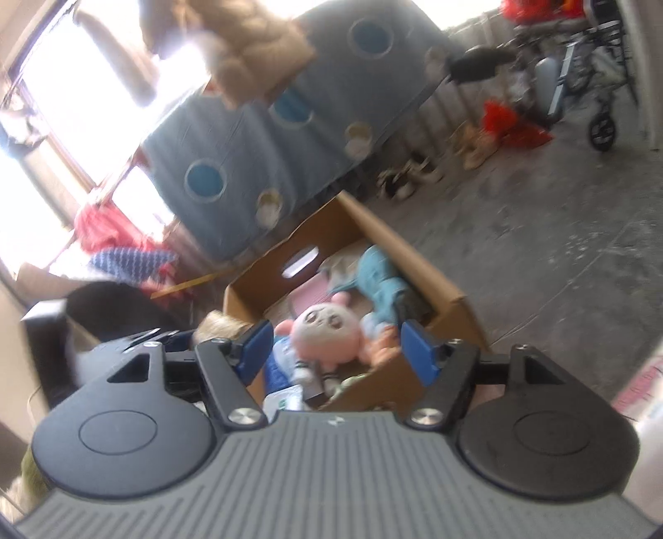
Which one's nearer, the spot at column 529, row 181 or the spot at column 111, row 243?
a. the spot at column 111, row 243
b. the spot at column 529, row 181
b. the spot at column 529, row 181
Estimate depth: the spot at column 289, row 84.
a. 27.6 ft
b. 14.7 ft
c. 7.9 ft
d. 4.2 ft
d. 4.2 ft
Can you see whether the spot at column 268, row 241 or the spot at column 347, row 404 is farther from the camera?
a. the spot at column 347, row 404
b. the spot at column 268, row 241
b. the spot at column 268, row 241
